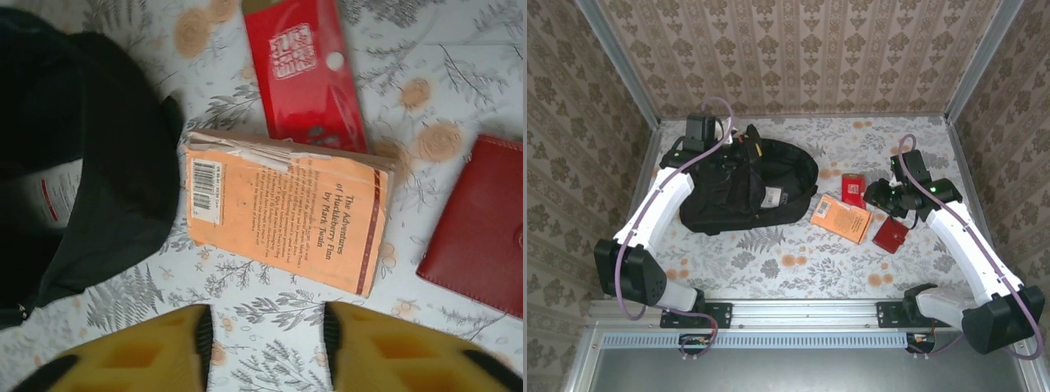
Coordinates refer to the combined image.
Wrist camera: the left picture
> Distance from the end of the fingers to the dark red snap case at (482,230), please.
approximately 0.178 m
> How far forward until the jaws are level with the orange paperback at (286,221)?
approximately 0.157 m
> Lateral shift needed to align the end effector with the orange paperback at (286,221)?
0.018 m right
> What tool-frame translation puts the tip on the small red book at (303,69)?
0.031 m right, then 0.056 m up, then 0.202 m forward
